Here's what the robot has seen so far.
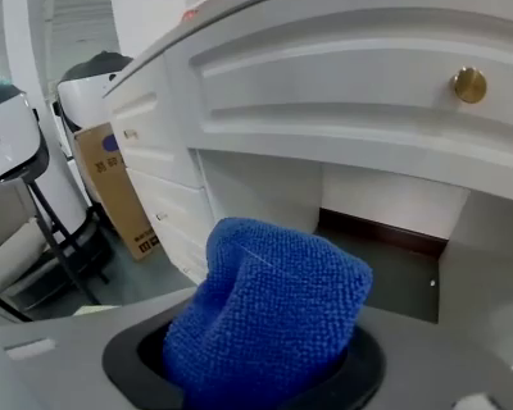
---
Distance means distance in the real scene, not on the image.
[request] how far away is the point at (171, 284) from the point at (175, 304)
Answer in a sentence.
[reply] The segment joining the point at (175, 304) and the point at (171, 284) has a length of 0.842 m.
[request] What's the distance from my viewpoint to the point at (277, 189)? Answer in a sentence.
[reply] In this image, the depth of the point at (277, 189) is roughly 0.531 m.
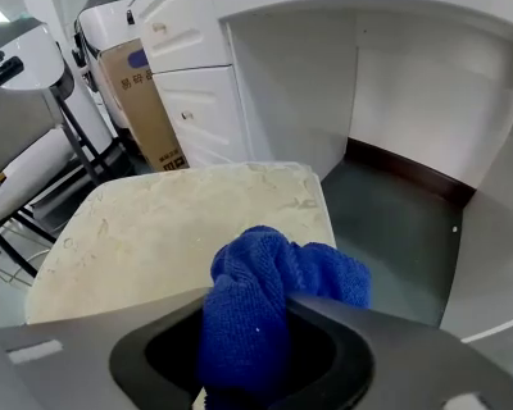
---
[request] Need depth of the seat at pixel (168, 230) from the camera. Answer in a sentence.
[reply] From where the picture was taken, the seat at pixel (168, 230) is about 0.176 m away.
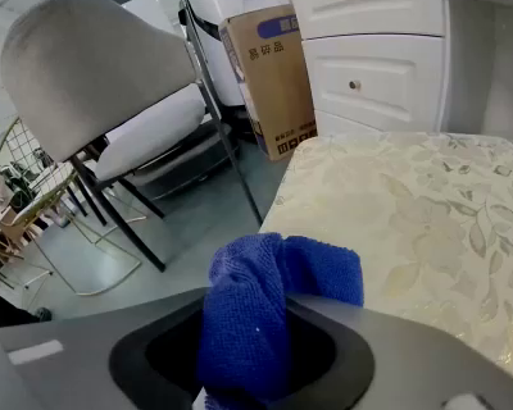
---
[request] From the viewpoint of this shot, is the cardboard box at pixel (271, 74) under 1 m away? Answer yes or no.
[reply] yes
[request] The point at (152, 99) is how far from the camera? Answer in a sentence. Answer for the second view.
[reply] The distance between the lens and the point at (152, 99) is 0.735 m.
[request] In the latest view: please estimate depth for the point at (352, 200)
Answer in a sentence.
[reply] Along the camera's viewing axis, the point at (352, 200) is 0.151 m out.
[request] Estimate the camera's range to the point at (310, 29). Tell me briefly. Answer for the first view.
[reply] The point at (310, 29) is at a depth of 0.110 m.
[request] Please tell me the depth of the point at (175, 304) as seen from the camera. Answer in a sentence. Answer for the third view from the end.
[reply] The point at (175, 304) lies at roughly 0.084 m from the camera.
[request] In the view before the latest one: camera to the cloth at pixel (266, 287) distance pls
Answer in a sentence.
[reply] The range from the camera to the cloth at pixel (266, 287) is 0.082 m.
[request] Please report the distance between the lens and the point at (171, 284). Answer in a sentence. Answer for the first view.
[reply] Measured from the camera, the point at (171, 284) is 0.790 m away.
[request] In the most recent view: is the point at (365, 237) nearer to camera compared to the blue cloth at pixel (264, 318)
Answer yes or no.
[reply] no
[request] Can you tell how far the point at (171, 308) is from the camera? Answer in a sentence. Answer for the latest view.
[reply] The point at (171, 308) lies at roughly 0.076 m from the camera.
